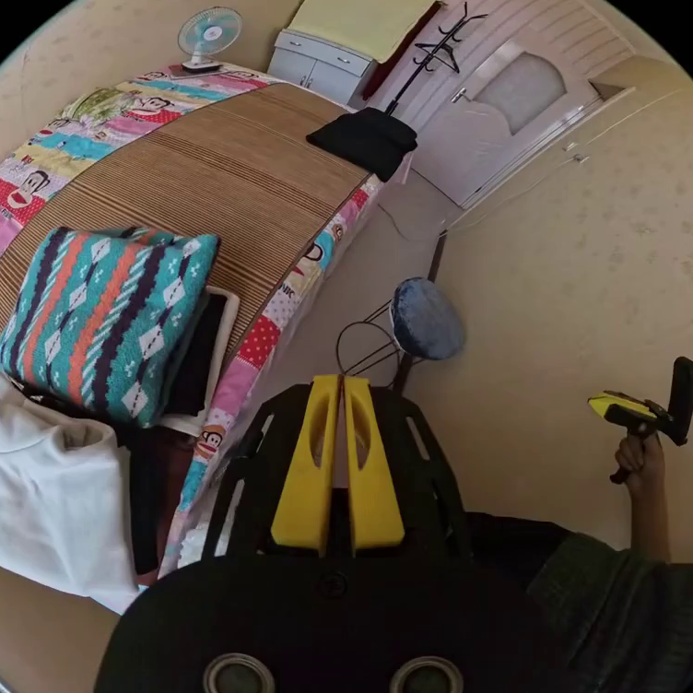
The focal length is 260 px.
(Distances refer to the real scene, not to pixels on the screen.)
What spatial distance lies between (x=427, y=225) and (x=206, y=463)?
2079mm

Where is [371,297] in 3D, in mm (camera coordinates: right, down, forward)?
(143, -280, 1461)

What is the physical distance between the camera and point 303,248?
0.59 m

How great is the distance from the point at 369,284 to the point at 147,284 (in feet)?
4.27

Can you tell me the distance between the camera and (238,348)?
1.552 ft

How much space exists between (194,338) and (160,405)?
12.0 centimetres

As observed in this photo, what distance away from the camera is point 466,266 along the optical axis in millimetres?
1289

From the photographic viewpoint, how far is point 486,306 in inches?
38.99

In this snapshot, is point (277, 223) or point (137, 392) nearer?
point (137, 392)

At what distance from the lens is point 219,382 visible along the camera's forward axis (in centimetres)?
44.7

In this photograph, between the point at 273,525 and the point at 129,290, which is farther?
the point at 129,290

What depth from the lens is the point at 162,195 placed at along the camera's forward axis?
489 mm

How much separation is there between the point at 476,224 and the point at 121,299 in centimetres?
174.3

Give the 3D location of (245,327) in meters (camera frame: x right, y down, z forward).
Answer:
(-0.197, -0.040, 0.487)

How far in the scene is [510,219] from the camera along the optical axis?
110.5cm

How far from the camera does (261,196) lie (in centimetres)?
60.1

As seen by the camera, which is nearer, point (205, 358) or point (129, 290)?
point (129, 290)

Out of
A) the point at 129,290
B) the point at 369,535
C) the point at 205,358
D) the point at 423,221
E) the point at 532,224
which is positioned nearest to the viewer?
the point at 369,535

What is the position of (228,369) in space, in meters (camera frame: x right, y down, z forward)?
(-0.223, 0.040, 0.458)

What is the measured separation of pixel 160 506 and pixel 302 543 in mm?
504

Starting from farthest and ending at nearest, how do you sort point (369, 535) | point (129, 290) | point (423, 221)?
point (423, 221)
point (129, 290)
point (369, 535)

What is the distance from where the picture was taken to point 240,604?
0.03 m
